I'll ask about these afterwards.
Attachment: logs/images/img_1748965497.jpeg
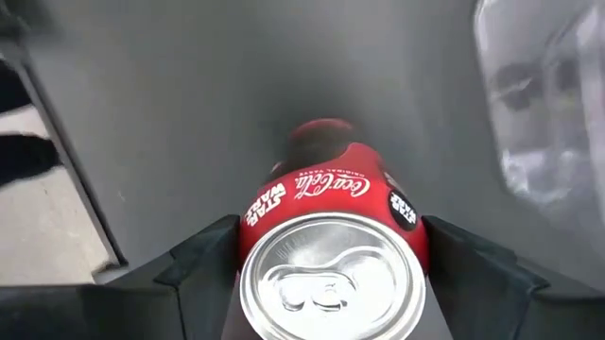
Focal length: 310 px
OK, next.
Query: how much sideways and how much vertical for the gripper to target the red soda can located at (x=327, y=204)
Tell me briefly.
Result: I'd say 0.2 in to the left and 0.6 in up.
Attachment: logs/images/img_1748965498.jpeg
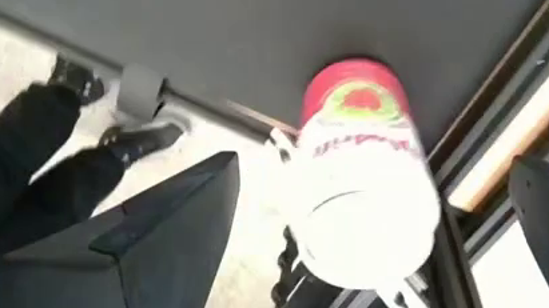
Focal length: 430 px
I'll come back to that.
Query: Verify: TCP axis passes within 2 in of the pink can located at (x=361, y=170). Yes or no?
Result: Yes
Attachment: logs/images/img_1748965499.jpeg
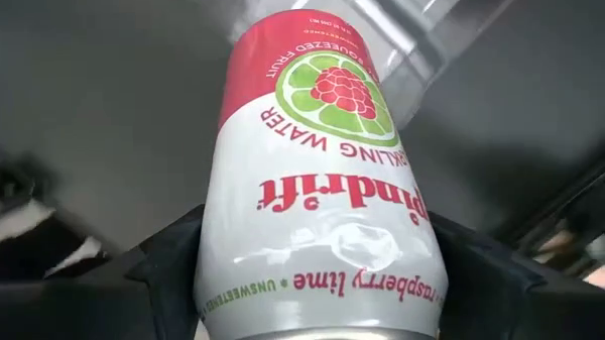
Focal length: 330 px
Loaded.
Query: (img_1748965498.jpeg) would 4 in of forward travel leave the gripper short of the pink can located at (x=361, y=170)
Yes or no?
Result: No
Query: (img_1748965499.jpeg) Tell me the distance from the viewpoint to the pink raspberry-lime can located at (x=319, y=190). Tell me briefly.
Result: Approximately 2.7 in.
